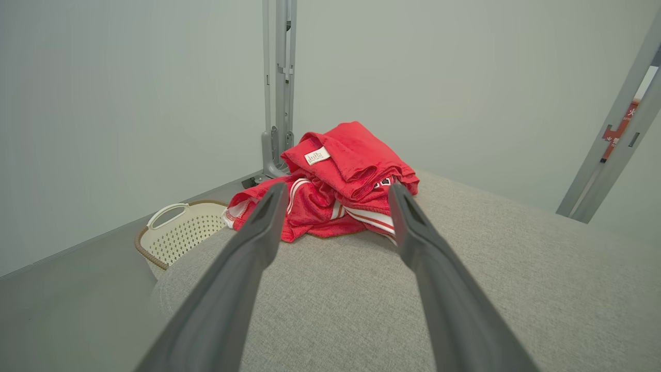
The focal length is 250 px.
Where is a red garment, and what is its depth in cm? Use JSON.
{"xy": [341, 180], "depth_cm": 30.2}
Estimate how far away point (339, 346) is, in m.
0.218
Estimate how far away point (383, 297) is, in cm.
25.6
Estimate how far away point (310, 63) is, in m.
0.943
